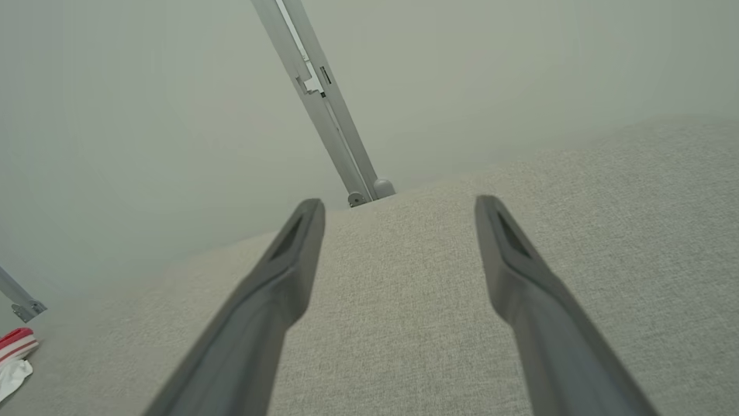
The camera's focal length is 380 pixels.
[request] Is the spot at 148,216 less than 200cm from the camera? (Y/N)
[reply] Y
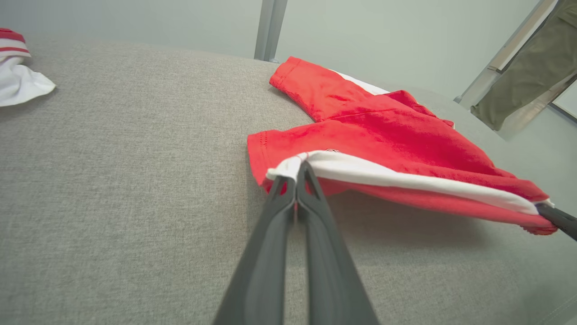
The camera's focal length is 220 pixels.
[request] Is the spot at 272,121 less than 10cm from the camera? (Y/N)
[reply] N
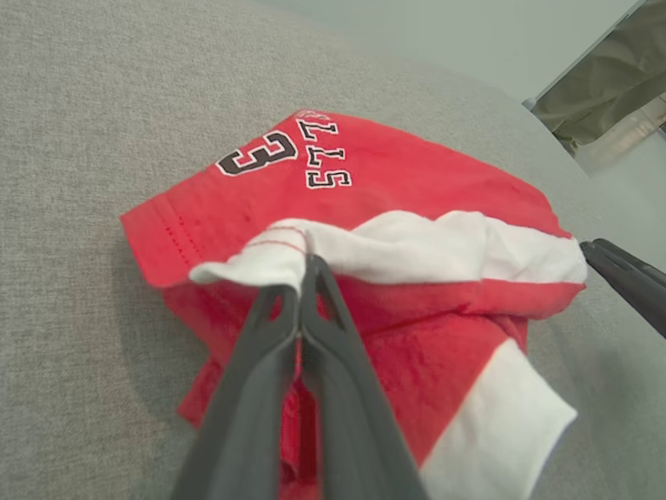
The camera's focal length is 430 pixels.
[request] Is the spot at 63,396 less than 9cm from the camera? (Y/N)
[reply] N
